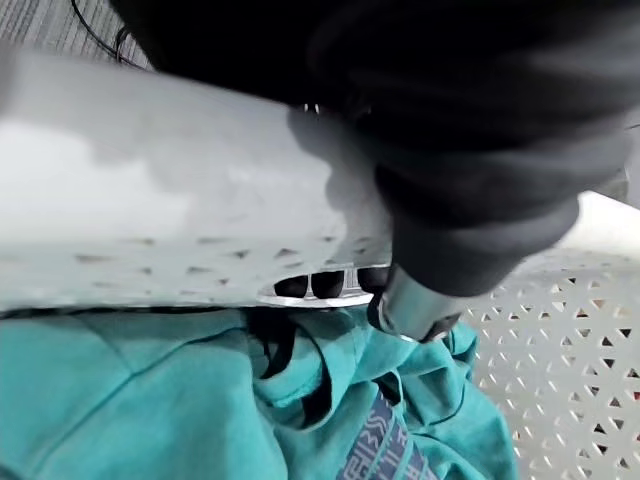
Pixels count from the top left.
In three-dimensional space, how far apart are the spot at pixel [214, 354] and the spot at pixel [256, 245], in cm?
Roughly 6.0 centimeters in a straight line.
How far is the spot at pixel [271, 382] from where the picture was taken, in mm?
Its depth is about 113 millimeters.
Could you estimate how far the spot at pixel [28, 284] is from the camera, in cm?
I'd estimate 7.1 centimeters.
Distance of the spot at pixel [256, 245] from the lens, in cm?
It's about 6.4 centimeters away.
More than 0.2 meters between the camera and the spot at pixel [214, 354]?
No.
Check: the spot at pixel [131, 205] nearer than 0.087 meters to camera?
Yes.
